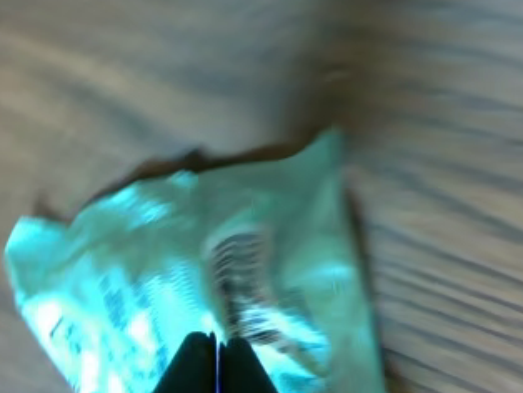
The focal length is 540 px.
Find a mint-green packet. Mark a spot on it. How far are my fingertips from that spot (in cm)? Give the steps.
Where the fingertips would meet: at (219, 364), depth: about 9.5 cm
Mint-green packet: at (212, 250), depth: about 11.7 cm
Ahead = object depth - fingertip depth = 11.7 - 9.5 = 2.2 cm
Right of the fingertips: about -0.1 cm
Down from the fingertips: about -1.6 cm
Distance = sqrt(ahead^2 + right^2 + down^2) = sqrt(2.2^2 + (-0.1)^2 + (-1.6)^2) = 2.7 cm
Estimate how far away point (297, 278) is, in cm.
11.7
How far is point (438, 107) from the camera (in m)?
0.10
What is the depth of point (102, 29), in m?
0.11
